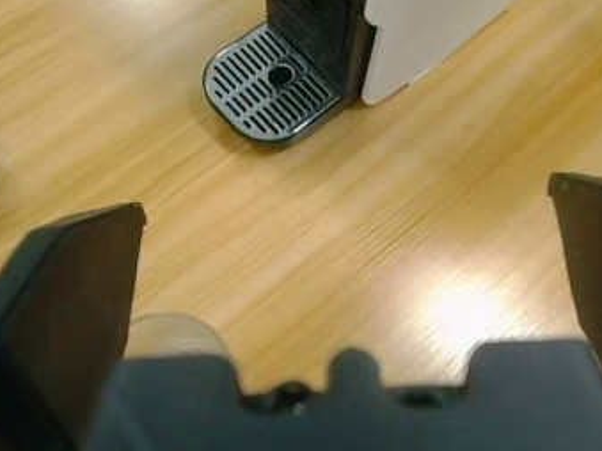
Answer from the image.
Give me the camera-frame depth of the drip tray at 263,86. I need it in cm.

37.8 centimeters

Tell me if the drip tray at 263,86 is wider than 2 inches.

yes

